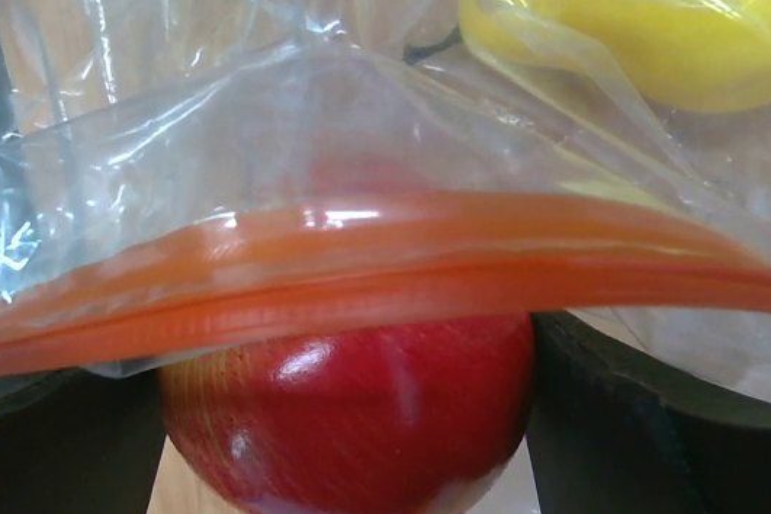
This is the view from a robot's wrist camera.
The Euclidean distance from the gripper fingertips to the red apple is 0.058m.
